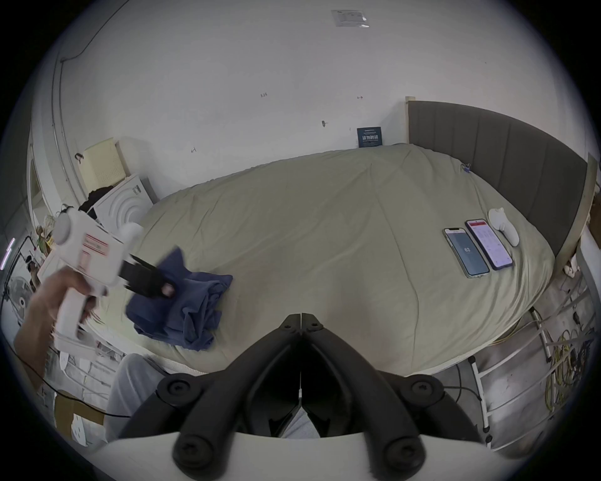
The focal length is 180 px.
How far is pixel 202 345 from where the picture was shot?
0.25 metres

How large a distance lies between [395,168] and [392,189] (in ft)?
0.64

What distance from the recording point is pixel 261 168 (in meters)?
1.00

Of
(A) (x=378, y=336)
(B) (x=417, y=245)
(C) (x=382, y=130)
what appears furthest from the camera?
(C) (x=382, y=130)

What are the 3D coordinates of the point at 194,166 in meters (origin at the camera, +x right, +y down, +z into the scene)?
(-0.853, -0.596, 1.176)

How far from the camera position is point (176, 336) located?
0.25 metres

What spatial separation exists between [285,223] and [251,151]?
0.93 metres

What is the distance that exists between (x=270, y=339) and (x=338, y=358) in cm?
3.4

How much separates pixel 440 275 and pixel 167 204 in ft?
4.68

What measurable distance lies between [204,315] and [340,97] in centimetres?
130.0

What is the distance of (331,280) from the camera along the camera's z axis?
31.9 cm

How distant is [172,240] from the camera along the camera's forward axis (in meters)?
0.56

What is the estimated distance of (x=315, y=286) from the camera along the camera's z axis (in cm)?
31.6

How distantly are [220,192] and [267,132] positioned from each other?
56.8cm

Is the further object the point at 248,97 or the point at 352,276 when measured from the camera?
the point at 248,97

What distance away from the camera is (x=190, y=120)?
94.1 cm

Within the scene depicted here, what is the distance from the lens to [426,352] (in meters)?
0.18

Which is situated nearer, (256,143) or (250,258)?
(250,258)

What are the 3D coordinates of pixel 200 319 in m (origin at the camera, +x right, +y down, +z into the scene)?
(-0.180, 0.140, 0.264)

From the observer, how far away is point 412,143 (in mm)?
887

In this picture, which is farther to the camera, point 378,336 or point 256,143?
point 256,143

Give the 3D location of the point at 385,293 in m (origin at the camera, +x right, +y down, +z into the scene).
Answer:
(0.145, 0.091, 0.273)

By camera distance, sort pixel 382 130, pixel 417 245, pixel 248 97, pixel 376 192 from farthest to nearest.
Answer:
1. pixel 382 130
2. pixel 248 97
3. pixel 376 192
4. pixel 417 245
